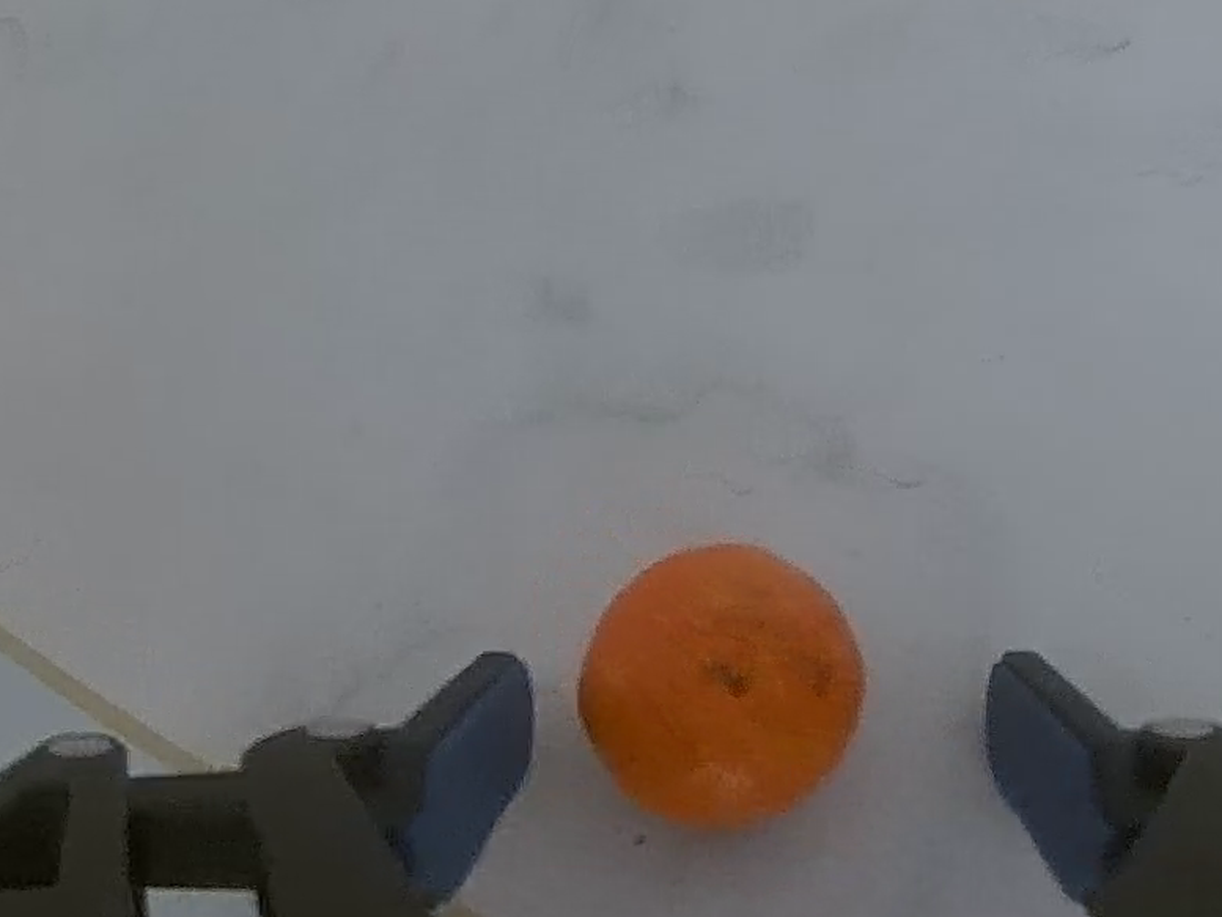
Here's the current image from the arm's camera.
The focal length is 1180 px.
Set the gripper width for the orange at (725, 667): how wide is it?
Approx. 0.037 meters
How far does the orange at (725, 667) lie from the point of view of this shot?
Approx. 0.141 meters
